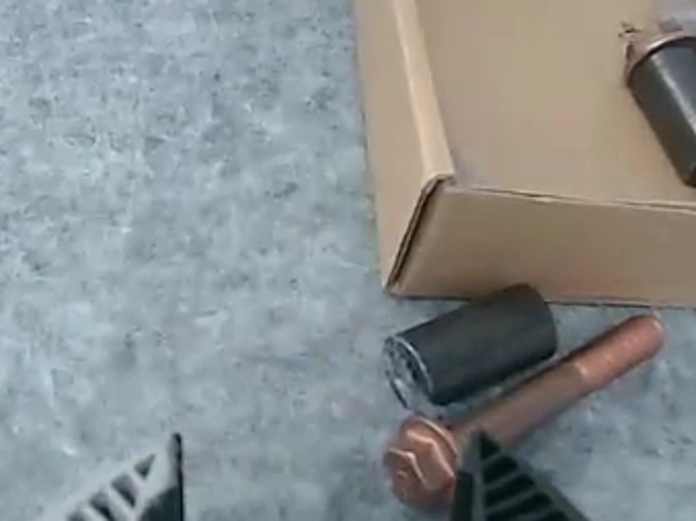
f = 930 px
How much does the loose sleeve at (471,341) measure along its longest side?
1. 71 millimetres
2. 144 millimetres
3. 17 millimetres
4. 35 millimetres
4
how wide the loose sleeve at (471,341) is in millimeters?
16 millimetres.
